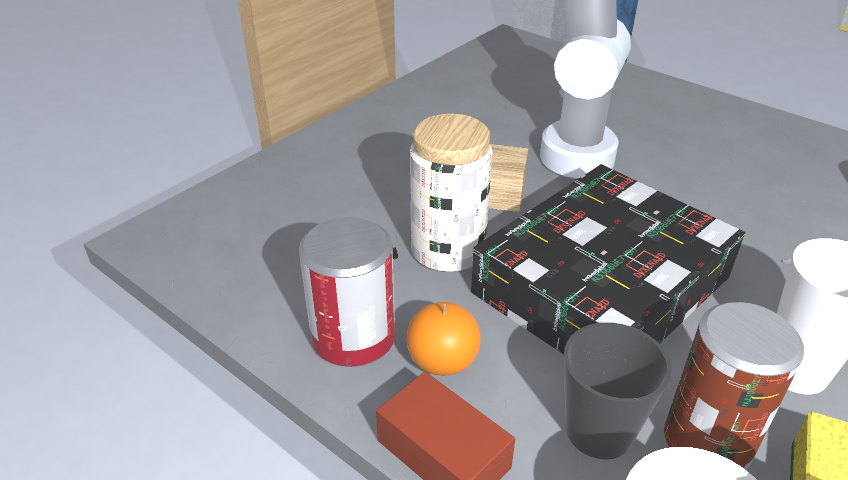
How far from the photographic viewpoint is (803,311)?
54.4 cm

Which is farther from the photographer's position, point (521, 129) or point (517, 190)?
point (521, 129)

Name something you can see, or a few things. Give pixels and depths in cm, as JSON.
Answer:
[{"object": "block", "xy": [507, 177], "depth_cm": 76.1}]

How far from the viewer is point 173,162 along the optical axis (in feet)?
7.78

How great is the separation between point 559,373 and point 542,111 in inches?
17.90

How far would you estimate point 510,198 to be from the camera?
776 mm

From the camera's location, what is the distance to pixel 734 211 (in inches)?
31.02

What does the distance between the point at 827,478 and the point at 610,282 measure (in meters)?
0.21

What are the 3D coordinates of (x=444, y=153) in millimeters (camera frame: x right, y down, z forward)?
(18, -75, 621)

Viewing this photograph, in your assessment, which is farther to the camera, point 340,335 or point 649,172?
point 649,172

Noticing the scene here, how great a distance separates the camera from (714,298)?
0.68 meters

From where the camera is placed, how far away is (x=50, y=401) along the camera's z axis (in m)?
1.61

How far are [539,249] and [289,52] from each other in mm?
1560

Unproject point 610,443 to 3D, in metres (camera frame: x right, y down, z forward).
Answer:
(0.136, 0.148, 0.525)

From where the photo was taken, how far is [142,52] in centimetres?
303.0

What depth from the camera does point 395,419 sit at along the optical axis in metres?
0.52

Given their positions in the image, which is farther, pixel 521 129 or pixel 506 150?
pixel 521 129

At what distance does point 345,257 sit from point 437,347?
4.02 inches
